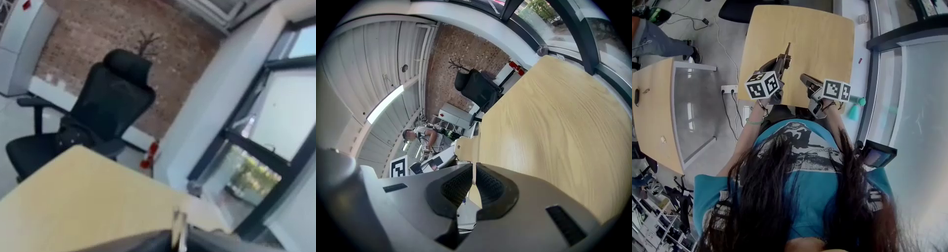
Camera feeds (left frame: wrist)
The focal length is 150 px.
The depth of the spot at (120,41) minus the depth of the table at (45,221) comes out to 2183 mm.
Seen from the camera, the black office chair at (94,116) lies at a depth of 994 mm.
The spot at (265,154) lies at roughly 825 mm from the camera.
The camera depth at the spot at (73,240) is 186 mm.
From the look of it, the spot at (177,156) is 1524 mm from the camera.
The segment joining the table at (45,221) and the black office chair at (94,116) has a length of 863 mm.
